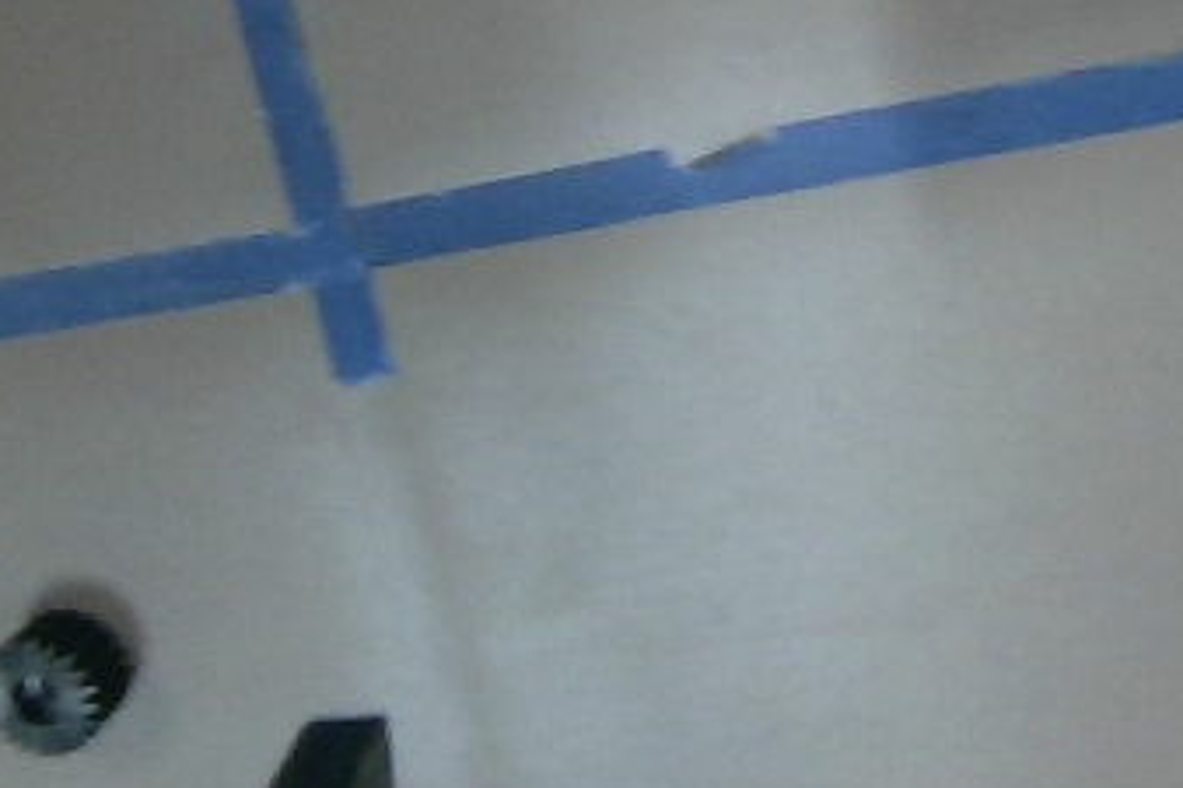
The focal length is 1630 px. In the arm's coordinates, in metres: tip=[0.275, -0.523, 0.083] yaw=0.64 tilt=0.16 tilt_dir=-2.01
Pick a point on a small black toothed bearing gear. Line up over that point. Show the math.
Small black toothed bearing gear: pixel (54, 684)
Where the gripper would land: (917, 434)
Error right in the picture ≈ -0.144 m
Error up in the picture ≈ -0.048 m
Picture right, in the arm's axes = (cos(yaw), sin(yaw)) = (cos(0.64), sin(0.64)) = (0.802, 0.597)
Picture up, in the arm's axes = (-sin(yaw), cos(yaw)) = (-0.597, 0.802)
Move = error right × picture right + error up × picture up = -0.144 × (0.802, 0.597) + (-0.048) × (-0.597, 0.802) = (-0.087, -0.124) m
Goal = tip + move = (0.275, -0.523) + (-0.087, -0.124) = (0.188, -0.647) m
Length of the move = √((-0.087)² + (-0.124)²) = 0.151 m
Lined up before moving (within 0.02 m)? 0.151 ≥ 0.02, so no
